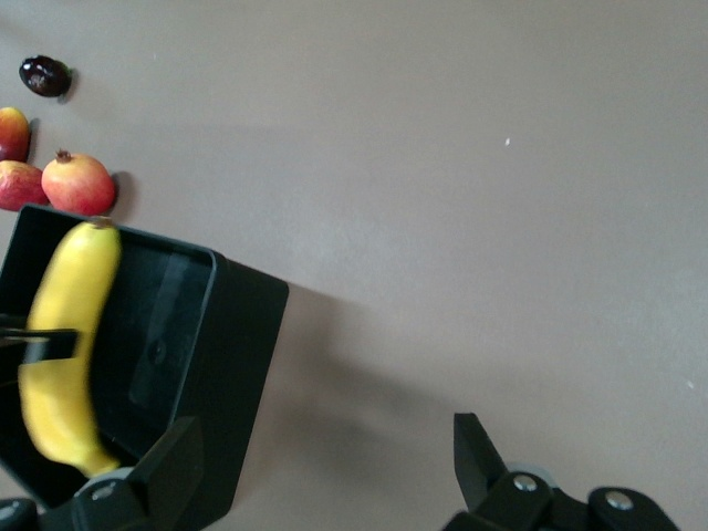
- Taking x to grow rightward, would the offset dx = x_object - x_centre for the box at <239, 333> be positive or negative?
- Negative
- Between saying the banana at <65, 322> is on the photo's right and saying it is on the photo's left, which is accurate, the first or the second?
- The second
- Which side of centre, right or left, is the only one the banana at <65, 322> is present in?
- Left
